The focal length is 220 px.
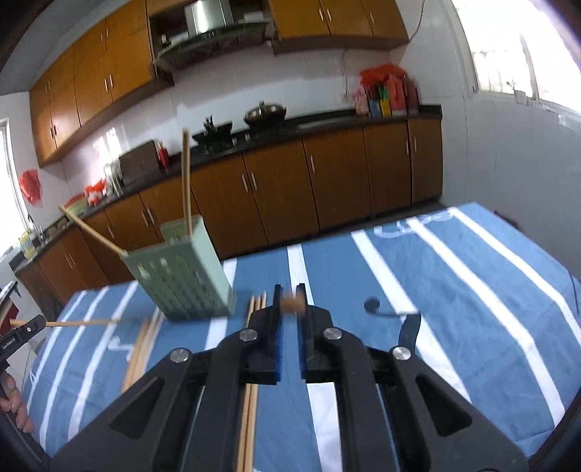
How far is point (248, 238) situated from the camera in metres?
1.54

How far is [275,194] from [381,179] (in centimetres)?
77.2

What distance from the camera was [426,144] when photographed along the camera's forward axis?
1380 mm

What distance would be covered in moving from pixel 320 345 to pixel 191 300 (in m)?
0.27

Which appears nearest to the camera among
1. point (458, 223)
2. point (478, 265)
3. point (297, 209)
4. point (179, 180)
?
point (478, 265)

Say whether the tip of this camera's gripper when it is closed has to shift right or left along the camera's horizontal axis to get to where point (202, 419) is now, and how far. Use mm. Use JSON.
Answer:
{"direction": "left", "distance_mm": 23}

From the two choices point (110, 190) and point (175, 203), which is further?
point (110, 190)

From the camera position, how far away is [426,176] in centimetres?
151.1

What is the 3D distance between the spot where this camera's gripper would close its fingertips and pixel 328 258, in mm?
269

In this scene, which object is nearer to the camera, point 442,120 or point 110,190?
point 442,120

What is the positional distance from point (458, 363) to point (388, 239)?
27.1 cm

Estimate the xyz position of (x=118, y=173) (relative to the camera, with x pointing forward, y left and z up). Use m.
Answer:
(1.550, 1.582, 0.581)

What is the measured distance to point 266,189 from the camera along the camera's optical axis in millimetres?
1395

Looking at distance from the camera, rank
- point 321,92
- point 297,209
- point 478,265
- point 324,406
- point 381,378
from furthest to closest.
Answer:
point 321,92
point 297,209
point 478,265
point 324,406
point 381,378

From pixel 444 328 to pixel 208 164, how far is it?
1370 mm

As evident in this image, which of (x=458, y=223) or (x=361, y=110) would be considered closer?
(x=458, y=223)

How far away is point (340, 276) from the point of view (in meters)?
0.34

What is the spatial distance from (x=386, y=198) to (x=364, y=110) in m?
0.82

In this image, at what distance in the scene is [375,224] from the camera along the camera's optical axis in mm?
1588

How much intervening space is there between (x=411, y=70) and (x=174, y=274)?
2.21m

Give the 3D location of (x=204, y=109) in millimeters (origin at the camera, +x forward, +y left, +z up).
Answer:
(1542, 711, 1063)

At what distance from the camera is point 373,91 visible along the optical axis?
1541 mm

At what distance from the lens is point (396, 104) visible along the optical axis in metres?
1.39

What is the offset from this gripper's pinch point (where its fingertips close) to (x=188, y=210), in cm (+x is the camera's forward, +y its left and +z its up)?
(9.5, 11.1, 6.5)

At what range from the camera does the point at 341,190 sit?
1.48 metres

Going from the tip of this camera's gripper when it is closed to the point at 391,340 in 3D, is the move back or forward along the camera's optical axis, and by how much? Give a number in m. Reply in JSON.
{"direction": "forward", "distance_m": 0.094}

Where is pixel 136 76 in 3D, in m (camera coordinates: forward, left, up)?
(0.995, 1.105, 1.159)
